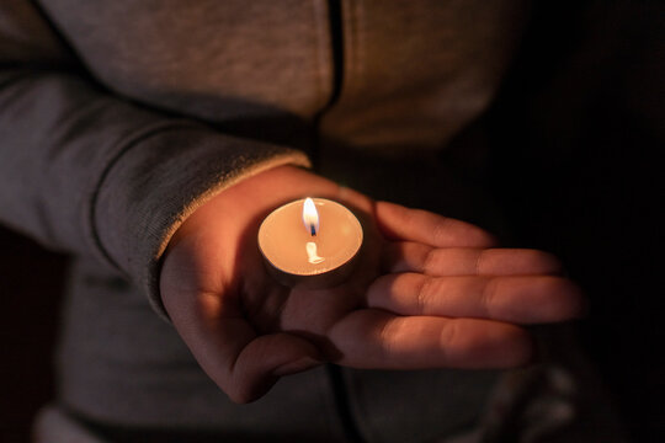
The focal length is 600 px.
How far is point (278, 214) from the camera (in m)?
0.228
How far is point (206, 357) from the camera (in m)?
0.182
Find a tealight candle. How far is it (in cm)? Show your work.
Position in the image: (310, 243)
Edge pixels: (259, 245), (361, 240)
Size in pixels = √((361 - 259)² + (245 - 240)²) = 102 px
Physical size ≈ 3.8 cm
Distance = focal length × physical size / size in pixels = 600 × 3.8 / 102 = 22.4 cm
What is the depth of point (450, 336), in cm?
17.5
